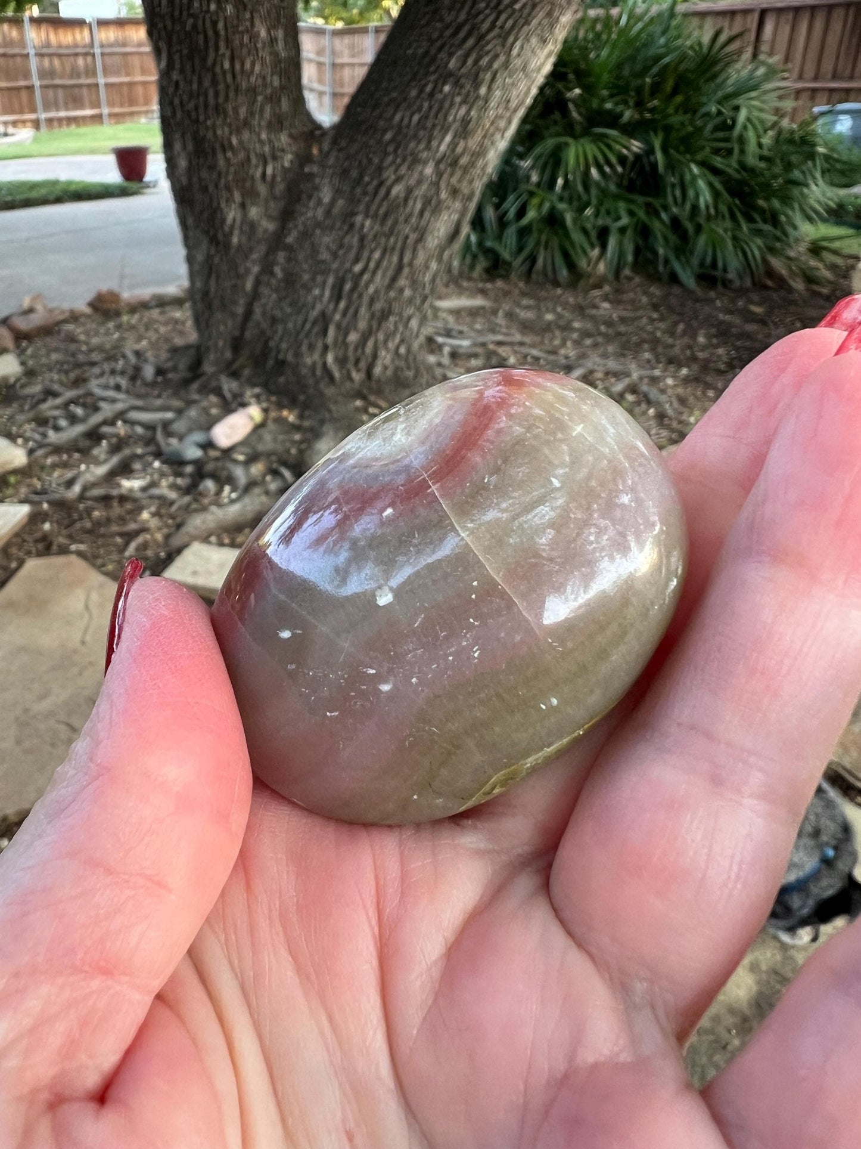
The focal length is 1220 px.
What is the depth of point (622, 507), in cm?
12.5
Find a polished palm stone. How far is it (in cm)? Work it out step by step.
Location: (451, 598)
Edge pixels: (255, 770), (641, 432)
Span in the image = √((641 - 255)² + (770 - 432)²) = 513 px
Real span ≈ 5.2 cm
Distance = focal length × real span / span in the image = 1220 × 5.2 / 513 = 12.4 cm
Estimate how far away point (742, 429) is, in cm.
14.9
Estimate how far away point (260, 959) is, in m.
0.126
